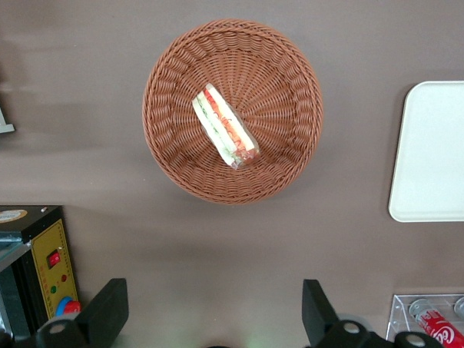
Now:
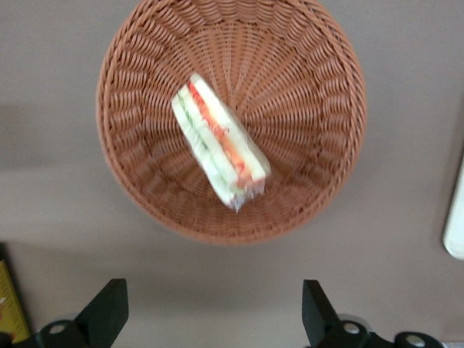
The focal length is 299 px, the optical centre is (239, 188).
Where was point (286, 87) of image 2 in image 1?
[270, 94]
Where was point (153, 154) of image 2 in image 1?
[177, 139]
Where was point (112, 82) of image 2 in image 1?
[154, 88]
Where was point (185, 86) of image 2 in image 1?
[202, 92]
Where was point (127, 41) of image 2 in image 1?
[166, 62]
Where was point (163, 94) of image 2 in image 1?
[186, 97]
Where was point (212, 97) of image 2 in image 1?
[220, 98]
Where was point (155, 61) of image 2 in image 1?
[181, 74]
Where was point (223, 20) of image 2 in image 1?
[228, 48]
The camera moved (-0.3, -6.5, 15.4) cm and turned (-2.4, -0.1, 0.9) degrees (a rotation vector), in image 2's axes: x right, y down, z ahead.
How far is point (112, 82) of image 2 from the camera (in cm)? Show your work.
Match in image 1: (154, 88)
Lens distortion: small
Without the rotation = (154, 88) rotated by (2.4, 0.1, -0.9) degrees = (152, 75)
Shift in x = 152 - 112 = 40 px
Pixels from centre = 152 - 239 = -87 px
Depth = (focal length * move right - pixels from centre * move ahead) / shift = (299 * (-0.3) - (-87) * 15.4) / 40 = (-89.7 - (-1339.8)) / 40 = 1250.1 / 40 = 31.3 cm
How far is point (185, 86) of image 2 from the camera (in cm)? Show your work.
Match in image 1: (202, 92)
Lens distortion: small
Without the rotation = (202, 92) rotated by (2.4, 0.1, -0.9) degrees = (200, 79)
Shift in x = 200 - 185 = 15 px
Pixels from centre = 200 - 239 = -39 px
Depth = (focal length * move right - pixels from centre * move ahead) / shift = (299 * (-0.3) - (-39) * 15.4) / 15 = (-89.7 - (-600.6)) / 15 = 510.9 / 15 = 34.1 cm
